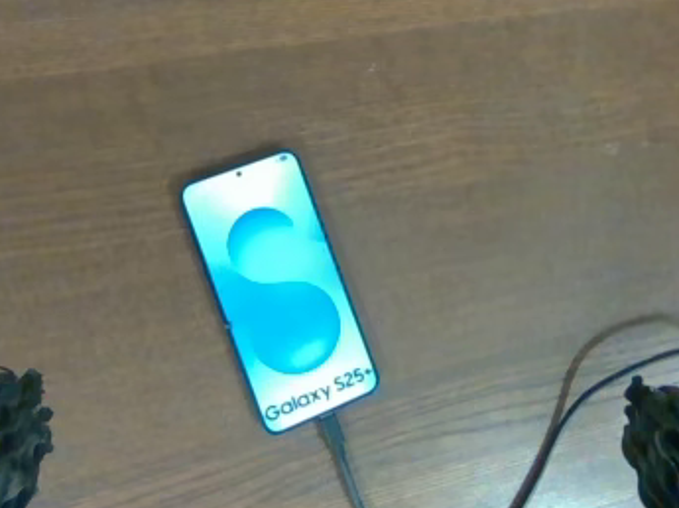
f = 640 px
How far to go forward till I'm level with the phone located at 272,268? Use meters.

Roughly 0.253 m ahead of the tips.

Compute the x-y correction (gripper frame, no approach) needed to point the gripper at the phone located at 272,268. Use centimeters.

Move 4.6 cm to the left and 14.0 cm down.

